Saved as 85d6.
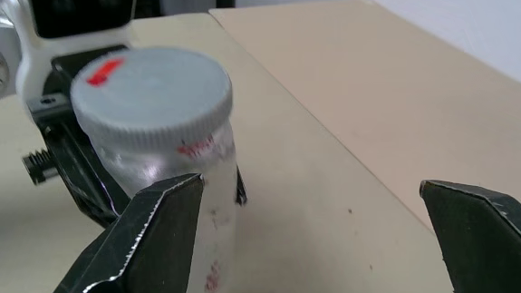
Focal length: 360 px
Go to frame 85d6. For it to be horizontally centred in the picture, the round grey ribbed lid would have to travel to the right.
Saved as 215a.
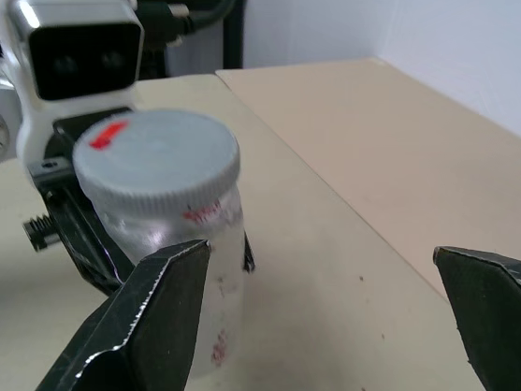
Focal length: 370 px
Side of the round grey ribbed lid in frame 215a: left.
